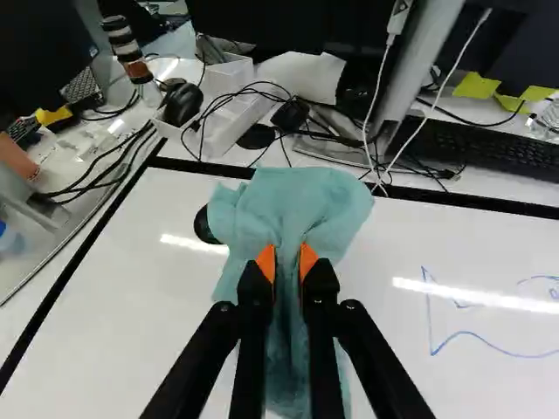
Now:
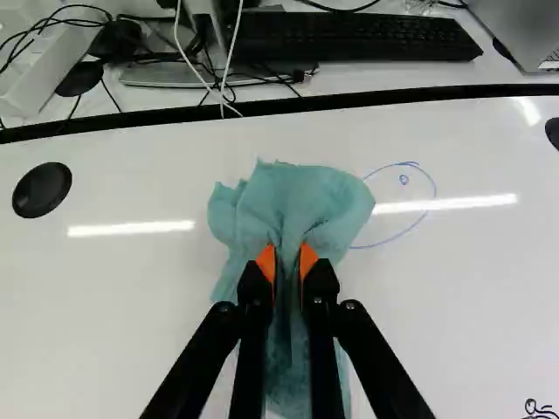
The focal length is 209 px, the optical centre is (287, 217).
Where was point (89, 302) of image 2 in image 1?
hidden
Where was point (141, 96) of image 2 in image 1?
[308, 163]
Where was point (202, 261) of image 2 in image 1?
hidden
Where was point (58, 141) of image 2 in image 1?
[238, 184]
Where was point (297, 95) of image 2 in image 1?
[444, 190]
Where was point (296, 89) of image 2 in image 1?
[444, 184]
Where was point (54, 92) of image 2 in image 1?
[235, 142]
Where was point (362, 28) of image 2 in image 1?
[504, 145]
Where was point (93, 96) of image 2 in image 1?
[267, 154]
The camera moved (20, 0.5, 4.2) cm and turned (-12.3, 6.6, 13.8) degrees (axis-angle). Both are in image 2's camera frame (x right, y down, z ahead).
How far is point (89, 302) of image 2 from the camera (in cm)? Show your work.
In image 1: hidden, so can't triangulate
Estimated depth ≈ 24.0 cm
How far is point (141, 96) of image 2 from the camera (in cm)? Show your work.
In image 1: (308, 163)
Lens distortion: small
Without the rotation = (308, 163) rotated by (12.3, -6.6, -13.8) degrees = (264, 111)
Disparity in x = 264 - 141 = 123 px
Pixels from centre = 264 - 287 = -23 px
Depth = (focal length * move right - pixels from centre * move ahead) / disparity = (209 * 20 - (-23) * 4.2) / 123 = (4180 - (-96.6)) / 123 = 4276.6 / 123 = 34.8 cm
